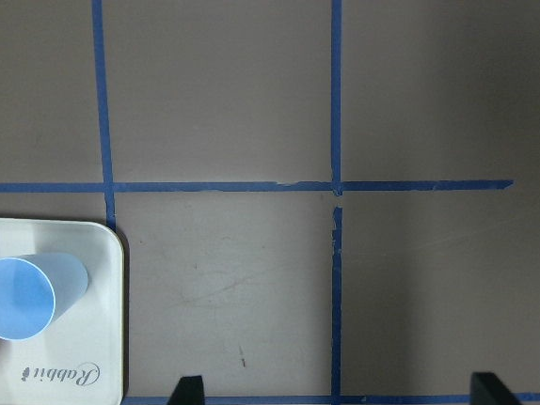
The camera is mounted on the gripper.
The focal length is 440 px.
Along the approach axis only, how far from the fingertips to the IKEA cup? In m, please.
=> 0.29
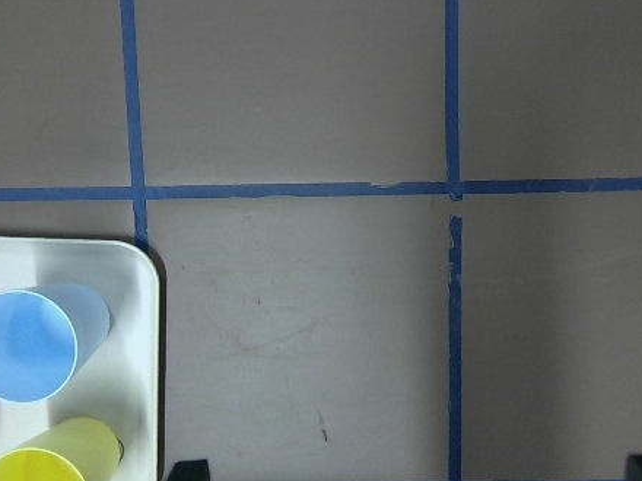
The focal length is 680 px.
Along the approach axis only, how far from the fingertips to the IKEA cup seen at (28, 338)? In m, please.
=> 0.34
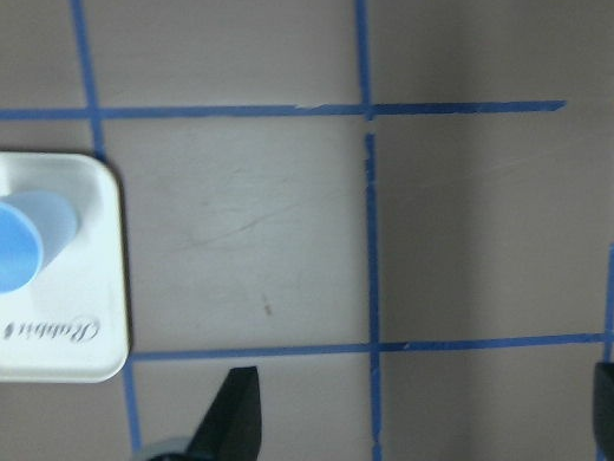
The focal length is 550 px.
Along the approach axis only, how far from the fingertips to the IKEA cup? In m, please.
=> 0.27
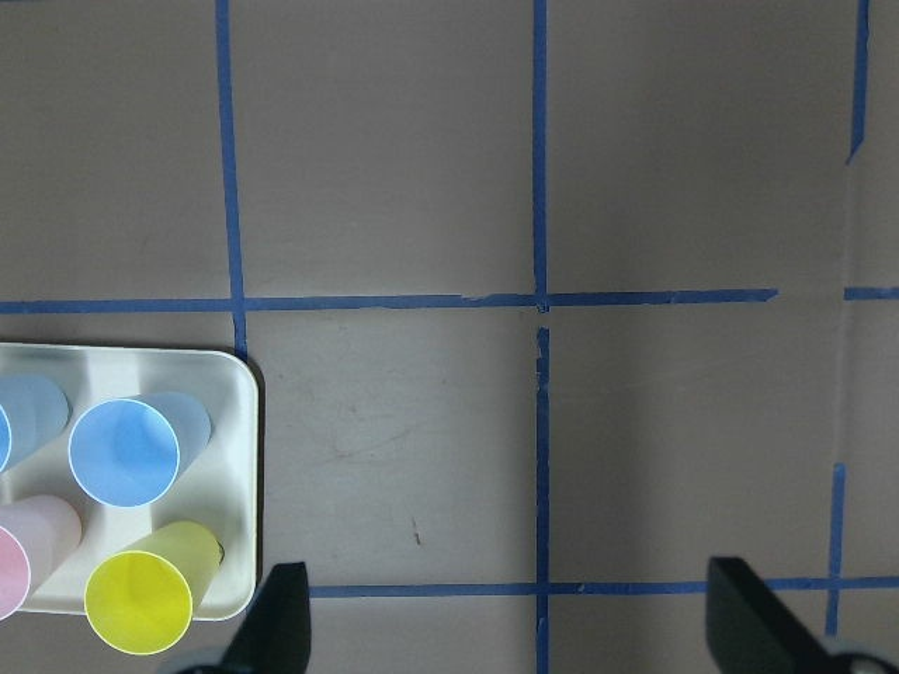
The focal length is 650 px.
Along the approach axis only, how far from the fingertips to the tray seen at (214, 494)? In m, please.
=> 0.36
